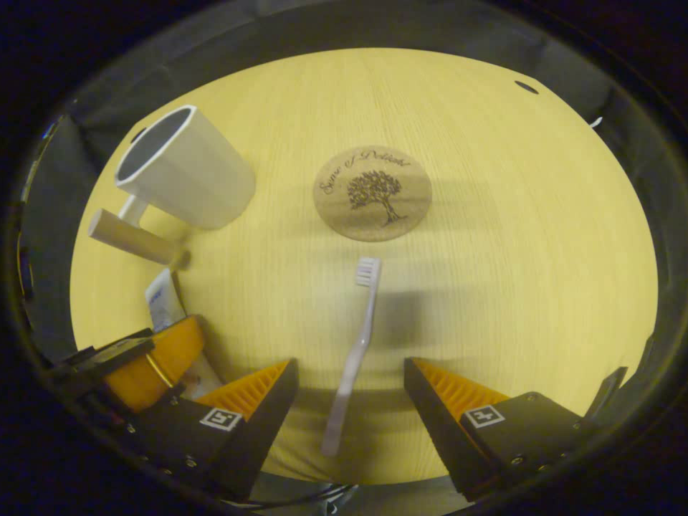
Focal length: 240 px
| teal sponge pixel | No teal sponge in this image |
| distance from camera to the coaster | 0.169 metres |
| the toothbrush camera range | 0.144 metres |
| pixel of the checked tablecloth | No checked tablecloth in view |
